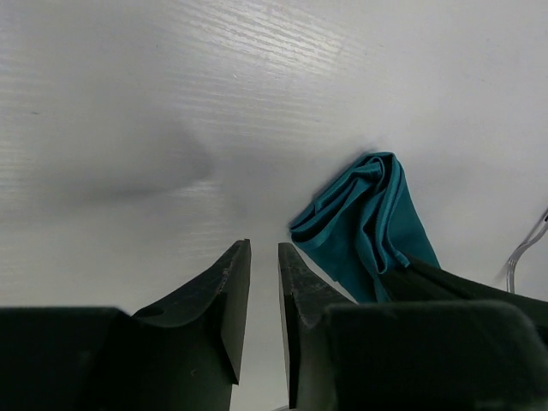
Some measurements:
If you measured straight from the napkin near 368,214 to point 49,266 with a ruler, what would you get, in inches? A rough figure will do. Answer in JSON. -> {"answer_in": 7}
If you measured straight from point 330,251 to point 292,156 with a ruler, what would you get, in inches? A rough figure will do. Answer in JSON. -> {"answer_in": 3}
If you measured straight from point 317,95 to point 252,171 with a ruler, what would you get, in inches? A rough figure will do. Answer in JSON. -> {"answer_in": 2}
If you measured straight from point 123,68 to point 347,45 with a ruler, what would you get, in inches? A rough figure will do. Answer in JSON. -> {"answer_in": 5}
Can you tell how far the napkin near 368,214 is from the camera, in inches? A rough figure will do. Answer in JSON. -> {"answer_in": 8}
